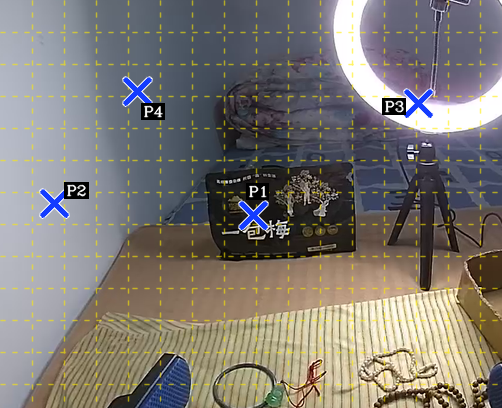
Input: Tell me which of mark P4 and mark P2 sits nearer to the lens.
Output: mark P2
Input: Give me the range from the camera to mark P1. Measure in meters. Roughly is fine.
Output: 0.59
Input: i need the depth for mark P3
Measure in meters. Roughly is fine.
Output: 0.42
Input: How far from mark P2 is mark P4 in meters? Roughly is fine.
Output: 0.36
